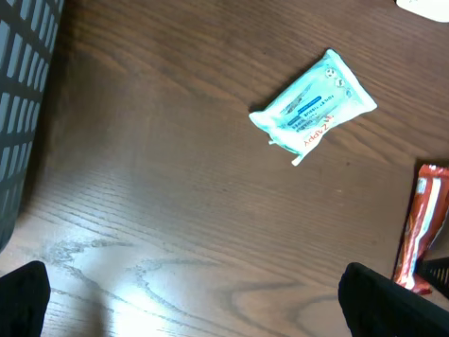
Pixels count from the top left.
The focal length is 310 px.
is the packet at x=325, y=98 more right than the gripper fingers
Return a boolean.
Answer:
true
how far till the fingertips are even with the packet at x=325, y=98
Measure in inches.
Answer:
10.6 inches
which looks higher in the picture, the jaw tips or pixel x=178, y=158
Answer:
pixel x=178, y=158
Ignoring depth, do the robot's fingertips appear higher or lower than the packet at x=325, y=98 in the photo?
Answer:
lower
